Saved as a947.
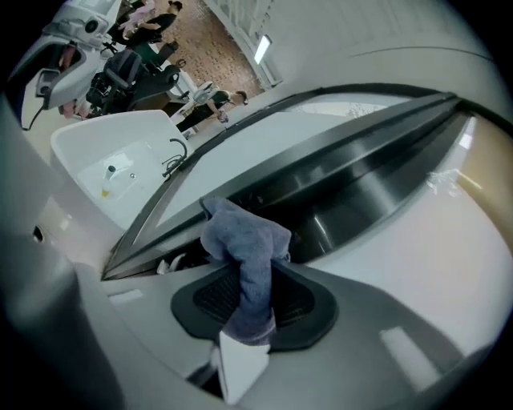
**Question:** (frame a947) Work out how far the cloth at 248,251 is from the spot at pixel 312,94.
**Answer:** I get 2.076 m.

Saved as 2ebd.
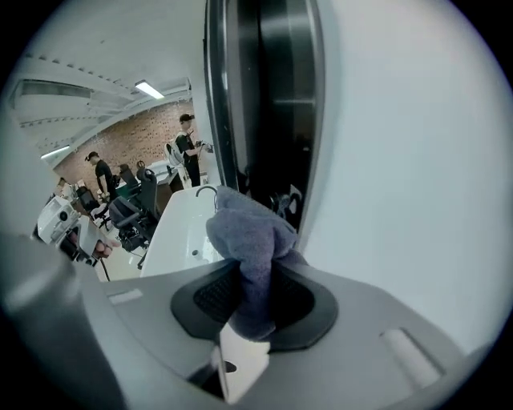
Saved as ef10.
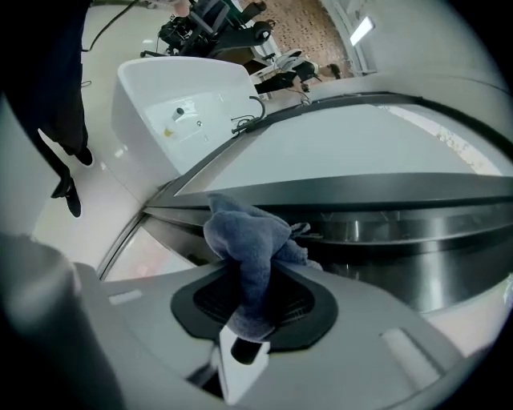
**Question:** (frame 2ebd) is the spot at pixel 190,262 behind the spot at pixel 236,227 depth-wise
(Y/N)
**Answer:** Y.

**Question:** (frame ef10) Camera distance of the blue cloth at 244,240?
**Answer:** The camera is 0.089 m from the blue cloth at 244,240.

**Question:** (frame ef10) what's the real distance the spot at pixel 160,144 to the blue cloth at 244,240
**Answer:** Around 0.656 m.

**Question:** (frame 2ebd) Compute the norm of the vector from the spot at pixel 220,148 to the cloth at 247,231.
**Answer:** 0.131 m

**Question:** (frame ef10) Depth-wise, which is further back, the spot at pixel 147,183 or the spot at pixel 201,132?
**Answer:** It's the spot at pixel 201,132.

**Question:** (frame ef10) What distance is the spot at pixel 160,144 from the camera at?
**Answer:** The depth is 0.460 m.

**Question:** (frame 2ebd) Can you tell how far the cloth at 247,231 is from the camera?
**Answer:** That's 0.092 m.

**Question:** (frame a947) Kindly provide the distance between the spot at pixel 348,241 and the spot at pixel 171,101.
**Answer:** It's about 2.210 m.

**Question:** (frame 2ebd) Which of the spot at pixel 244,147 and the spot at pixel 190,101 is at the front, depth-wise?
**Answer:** The spot at pixel 244,147 is nearer the lens.

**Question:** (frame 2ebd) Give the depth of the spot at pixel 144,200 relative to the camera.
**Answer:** Roughly 1.098 m.

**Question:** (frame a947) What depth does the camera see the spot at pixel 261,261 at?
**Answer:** The depth is 0.091 m.

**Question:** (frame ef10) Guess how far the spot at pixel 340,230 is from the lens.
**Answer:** Estimated at 0.126 m.

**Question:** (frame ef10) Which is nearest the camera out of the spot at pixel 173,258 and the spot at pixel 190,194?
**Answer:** the spot at pixel 173,258

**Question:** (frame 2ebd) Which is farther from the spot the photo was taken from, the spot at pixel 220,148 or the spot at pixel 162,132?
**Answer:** That's the spot at pixel 162,132.

